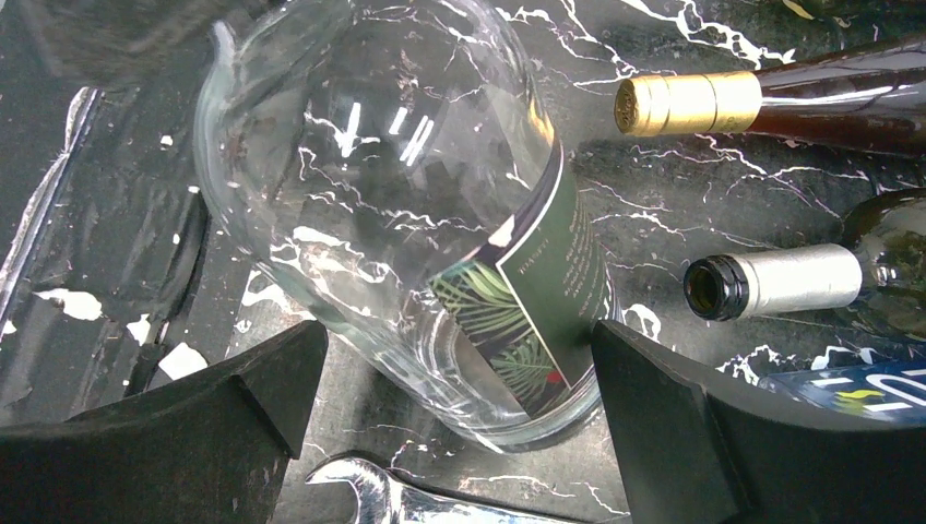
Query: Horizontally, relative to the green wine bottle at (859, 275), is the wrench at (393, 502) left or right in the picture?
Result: left
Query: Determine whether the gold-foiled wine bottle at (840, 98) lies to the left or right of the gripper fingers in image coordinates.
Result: right
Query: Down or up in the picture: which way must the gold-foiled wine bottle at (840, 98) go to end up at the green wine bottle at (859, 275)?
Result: down
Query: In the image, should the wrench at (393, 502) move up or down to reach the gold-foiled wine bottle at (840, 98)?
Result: up
